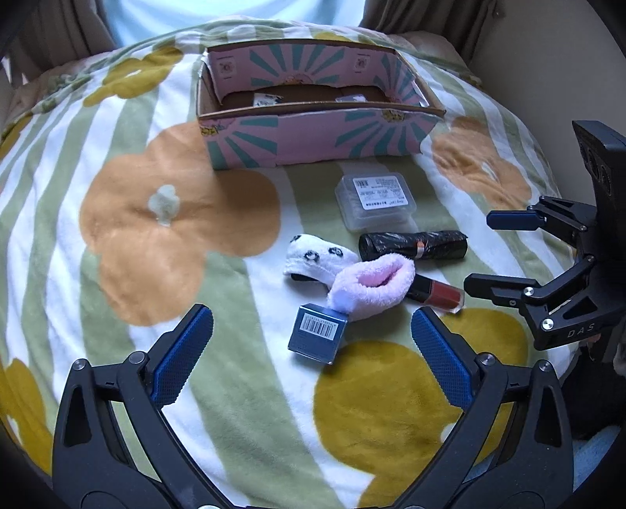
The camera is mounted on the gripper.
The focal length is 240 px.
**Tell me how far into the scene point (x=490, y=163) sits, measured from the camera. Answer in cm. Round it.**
Approx. 39 cm

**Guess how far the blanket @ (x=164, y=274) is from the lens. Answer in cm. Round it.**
Approx. 20 cm

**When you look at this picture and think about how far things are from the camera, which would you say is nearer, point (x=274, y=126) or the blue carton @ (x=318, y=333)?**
The blue carton @ (x=318, y=333)

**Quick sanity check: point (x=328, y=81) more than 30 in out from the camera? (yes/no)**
No

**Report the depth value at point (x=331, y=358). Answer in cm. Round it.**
Approx. 16 cm

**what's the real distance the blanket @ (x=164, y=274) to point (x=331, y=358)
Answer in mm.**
Approx. 171 mm

